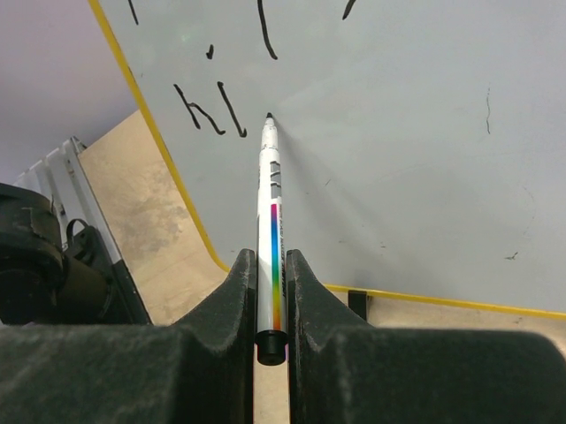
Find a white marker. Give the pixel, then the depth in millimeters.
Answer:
(270, 222), 153 millimeters

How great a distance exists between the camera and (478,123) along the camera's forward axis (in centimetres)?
17.8

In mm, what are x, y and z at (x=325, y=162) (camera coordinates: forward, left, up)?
(223, -24, 28)

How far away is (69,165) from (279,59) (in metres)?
0.459

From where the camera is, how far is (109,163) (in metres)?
0.516

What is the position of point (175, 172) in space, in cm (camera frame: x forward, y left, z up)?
(27.5, 7.7, 2.8)

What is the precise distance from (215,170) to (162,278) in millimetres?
170

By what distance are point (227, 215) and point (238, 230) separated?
0.015m

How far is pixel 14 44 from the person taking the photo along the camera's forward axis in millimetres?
460

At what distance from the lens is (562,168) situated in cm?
17.7

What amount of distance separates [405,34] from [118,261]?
0.358 meters

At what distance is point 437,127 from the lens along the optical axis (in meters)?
0.187

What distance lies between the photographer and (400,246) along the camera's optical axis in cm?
24.2

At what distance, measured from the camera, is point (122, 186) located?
48.0cm

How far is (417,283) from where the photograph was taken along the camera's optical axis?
256mm

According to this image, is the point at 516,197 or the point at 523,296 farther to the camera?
the point at 523,296

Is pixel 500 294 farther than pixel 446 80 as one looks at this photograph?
Yes

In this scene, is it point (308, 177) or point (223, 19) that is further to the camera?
point (308, 177)
